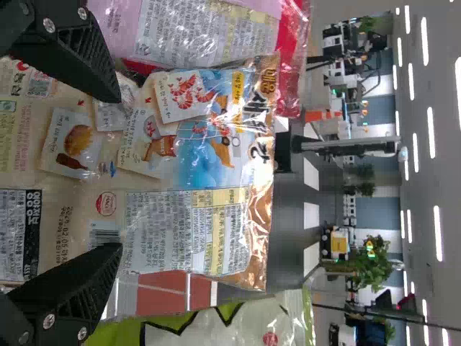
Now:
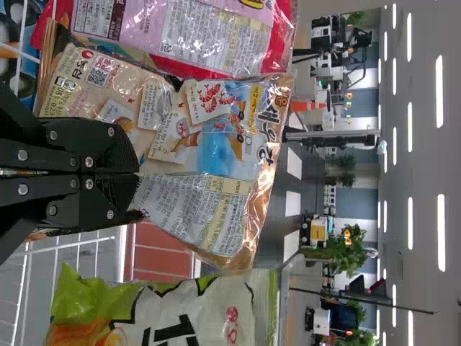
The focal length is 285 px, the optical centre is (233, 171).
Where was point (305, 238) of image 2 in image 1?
[325, 251]
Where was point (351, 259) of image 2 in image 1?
[375, 272]
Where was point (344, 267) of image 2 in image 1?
[369, 281]
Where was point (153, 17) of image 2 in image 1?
[124, 12]
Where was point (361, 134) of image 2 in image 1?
[379, 141]
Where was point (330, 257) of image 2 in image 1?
[353, 270]
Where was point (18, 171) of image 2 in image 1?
out of view
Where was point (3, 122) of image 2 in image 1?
out of view
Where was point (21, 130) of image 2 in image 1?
out of view
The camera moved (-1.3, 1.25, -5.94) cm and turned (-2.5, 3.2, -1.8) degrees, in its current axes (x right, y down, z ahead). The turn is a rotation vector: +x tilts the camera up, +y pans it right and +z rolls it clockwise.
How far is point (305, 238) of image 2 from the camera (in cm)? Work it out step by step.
Same point in image 1: (325, 251)
Lens distortion: small
Corrected for the turn = (325, 251) rotated by (2.5, -3.2, 1.8) degrees = (305, 239)
Parallax in y = 239 - 238 = 1 px, too small to triangulate
Depth by eye: about 650.5 cm
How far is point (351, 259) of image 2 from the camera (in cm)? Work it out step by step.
Same point in image 1: (375, 272)
Lens distortion: small
Corrected for the turn = (375, 272) rotated by (2.5, -3.2, 1.8) degrees = (351, 260)
Parallax in y = 260 - 259 = 1 px, too small to triangulate
Depth by eye: about 589.4 cm
